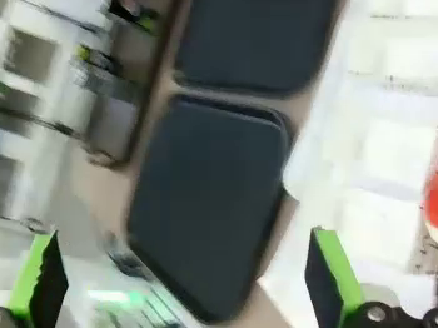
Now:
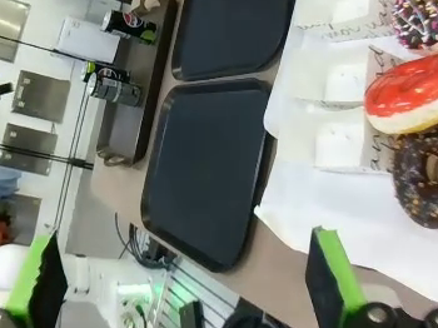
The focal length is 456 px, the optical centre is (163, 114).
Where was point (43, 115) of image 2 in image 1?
[29, 76]
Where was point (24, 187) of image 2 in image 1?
[5, 148]
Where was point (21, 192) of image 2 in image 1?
[2, 153]
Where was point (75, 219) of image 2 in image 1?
[55, 186]
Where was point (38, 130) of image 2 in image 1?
[24, 92]
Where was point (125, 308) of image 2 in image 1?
[98, 314]
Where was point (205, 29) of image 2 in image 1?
[217, 32]
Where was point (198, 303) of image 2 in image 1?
[177, 325]
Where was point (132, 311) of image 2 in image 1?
[105, 318]
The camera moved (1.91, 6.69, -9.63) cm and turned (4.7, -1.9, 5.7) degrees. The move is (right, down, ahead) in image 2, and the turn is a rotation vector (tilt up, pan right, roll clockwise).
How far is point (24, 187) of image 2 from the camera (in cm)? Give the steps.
Match in image 1: (5, 148)
Lens distortion: too large to triangulate
Depth by eye ≈ 396.9 cm
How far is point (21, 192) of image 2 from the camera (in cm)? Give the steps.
Match in image 1: (2, 153)
Lens distortion: too large to triangulate
Depth by eye ≈ 395.8 cm
